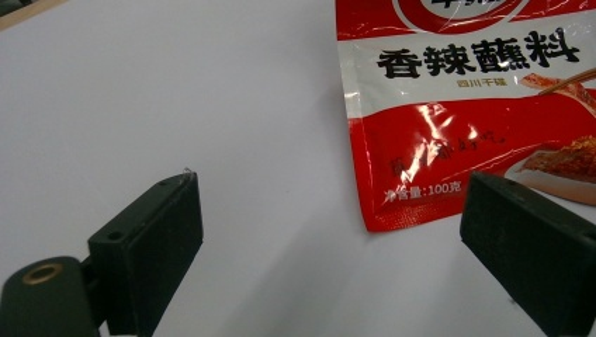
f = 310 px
In this image, the depth of the red sauce packet at (464,106) is roughly 16.7 cm.
The z-distance from the camera to the point at (277,101) is 21.3 cm.
The distance separating the point at (128,97) and the red sauce packet at (464,106) is roughly 22.6 cm.
